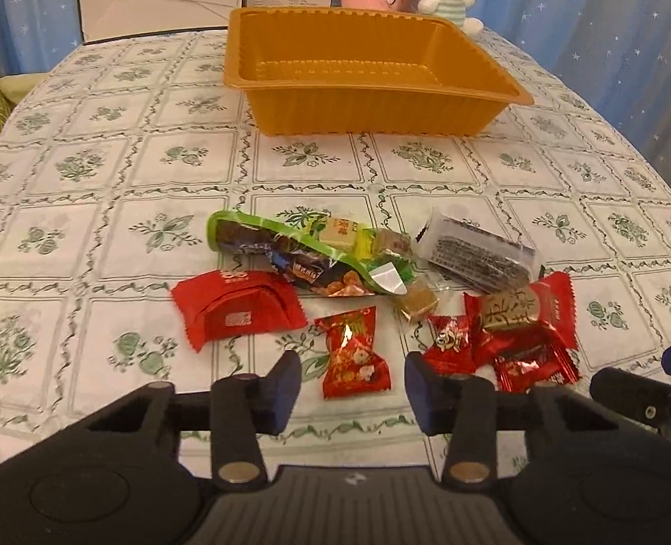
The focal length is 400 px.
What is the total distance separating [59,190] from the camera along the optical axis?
259 mm

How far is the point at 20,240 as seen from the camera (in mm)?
224

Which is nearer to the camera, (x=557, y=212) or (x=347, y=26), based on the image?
(x=557, y=212)

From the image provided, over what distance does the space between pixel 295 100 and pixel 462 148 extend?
6.44 inches

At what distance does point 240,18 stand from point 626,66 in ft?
3.21

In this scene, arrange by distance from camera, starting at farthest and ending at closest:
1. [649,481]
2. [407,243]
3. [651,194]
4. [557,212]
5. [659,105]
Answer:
[659,105]
[651,194]
[557,212]
[407,243]
[649,481]

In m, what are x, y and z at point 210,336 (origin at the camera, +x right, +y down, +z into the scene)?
(-0.065, 0.033, 0.194)

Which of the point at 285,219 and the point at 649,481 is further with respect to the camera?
the point at 285,219

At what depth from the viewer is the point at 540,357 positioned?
0.19m

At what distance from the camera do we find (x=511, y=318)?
19.3 cm

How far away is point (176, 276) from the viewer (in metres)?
0.22

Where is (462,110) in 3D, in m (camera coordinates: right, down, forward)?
(0.112, -0.145, 0.318)

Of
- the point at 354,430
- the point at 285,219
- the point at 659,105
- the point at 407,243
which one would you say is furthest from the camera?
the point at 659,105

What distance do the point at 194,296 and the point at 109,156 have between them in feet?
0.63

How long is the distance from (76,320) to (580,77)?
3.610 ft

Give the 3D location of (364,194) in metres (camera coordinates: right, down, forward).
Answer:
(0.021, -0.058, 0.288)

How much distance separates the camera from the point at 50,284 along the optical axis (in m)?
0.21

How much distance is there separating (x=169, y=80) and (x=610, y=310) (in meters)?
0.48

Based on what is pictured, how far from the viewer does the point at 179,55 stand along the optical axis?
425 mm

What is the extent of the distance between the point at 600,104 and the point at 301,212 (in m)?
1.00

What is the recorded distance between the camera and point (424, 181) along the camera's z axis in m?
0.31

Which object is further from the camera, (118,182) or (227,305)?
(118,182)

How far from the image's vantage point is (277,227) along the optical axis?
20.8cm
